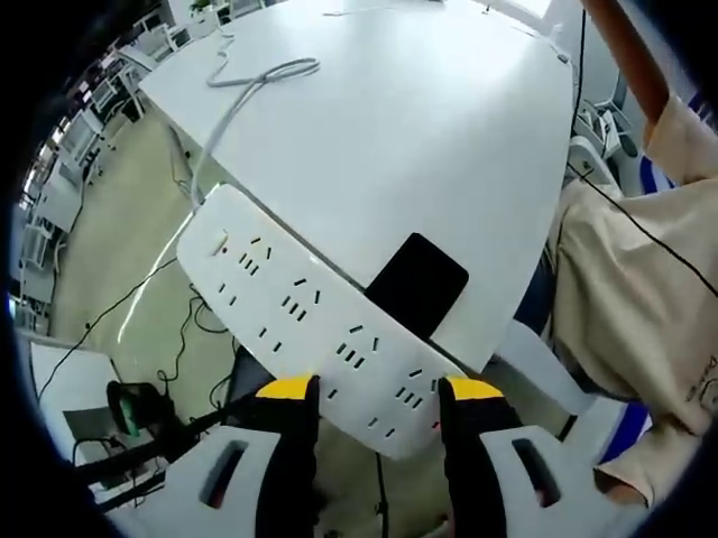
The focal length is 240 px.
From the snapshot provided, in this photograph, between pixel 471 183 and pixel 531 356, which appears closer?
pixel 471 183

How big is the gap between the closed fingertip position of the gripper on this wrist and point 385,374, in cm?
1.2

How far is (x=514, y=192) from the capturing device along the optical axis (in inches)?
6.88

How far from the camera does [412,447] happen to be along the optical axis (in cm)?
11.1

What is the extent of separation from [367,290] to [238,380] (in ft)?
2.872

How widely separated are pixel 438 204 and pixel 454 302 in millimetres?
71

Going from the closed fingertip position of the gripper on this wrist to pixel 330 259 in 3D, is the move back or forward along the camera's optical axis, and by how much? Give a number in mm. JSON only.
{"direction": "forward", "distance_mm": 24}

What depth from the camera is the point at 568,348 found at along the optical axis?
25.8 cm

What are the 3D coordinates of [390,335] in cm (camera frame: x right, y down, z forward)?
(0.9, 3.7, 12.6)

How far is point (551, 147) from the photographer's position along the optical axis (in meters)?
0.203

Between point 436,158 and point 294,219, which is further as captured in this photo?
point 436,158

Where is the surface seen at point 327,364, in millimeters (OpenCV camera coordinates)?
(-27, 53, 122)

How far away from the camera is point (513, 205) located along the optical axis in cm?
17.1

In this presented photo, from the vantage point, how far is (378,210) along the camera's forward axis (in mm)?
159

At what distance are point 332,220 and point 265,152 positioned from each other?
9.4cm

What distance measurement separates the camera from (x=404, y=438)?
112 mm

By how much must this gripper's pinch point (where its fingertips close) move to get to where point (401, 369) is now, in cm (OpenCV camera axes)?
(1.7, 0.5, -0.2)

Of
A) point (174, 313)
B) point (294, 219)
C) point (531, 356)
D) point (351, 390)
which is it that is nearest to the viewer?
point (351, 390)

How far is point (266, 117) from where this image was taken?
18.1 centimetres

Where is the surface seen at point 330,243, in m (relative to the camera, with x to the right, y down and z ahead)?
(-0.029, -0.016, 0.151)

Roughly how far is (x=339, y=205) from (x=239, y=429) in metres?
0.143

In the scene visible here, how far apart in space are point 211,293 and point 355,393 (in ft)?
0.366

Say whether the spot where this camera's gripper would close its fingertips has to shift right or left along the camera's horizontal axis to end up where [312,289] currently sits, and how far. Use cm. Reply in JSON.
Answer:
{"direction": "left", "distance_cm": 3.3}

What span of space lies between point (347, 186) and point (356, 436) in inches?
6.52

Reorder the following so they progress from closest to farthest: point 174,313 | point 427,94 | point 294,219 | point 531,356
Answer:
point 294,219 < point 427,94 < point 531,356 < point 174,313

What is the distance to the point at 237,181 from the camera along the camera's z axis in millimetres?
160

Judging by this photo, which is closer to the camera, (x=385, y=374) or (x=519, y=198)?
(x=385, y=374)
